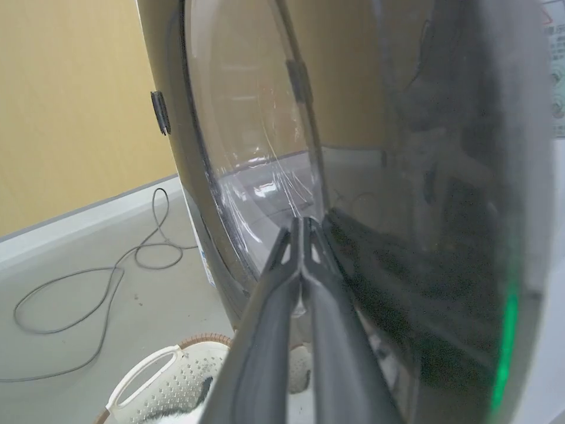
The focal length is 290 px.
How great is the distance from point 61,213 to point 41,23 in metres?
0.545

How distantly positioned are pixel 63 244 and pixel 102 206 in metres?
0.169

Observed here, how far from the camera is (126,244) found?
0.914 meters

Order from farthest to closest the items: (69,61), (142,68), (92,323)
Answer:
(142,68) > (69,61) > (92,323)

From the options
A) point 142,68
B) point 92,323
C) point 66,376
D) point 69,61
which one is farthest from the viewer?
point 142,68

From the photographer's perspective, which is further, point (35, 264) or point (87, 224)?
point (87, 224)

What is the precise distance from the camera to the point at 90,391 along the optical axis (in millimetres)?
552

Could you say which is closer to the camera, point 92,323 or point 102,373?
point 102,373

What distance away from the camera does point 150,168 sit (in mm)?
1099

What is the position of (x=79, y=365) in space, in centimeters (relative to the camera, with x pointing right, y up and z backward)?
(-41.8, -31.8, -59.6)

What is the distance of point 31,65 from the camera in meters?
0.762

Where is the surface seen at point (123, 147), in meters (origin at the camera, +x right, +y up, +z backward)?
(-0.544, 0.221, -1.001)

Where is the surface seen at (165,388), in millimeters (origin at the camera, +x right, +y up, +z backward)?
(-188, -283, -464)

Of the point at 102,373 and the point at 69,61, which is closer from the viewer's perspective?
the point at 102,373

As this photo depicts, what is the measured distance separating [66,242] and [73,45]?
591 mm

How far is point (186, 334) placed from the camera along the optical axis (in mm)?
643

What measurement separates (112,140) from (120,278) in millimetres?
471

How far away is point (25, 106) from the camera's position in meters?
0.779

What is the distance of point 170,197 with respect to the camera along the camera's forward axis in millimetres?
1142

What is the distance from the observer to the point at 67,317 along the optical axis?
69.7 centimetres

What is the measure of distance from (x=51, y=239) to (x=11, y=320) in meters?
0.325

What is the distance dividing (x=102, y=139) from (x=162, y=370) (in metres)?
0.797

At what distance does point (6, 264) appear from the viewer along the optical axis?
0.859 metres
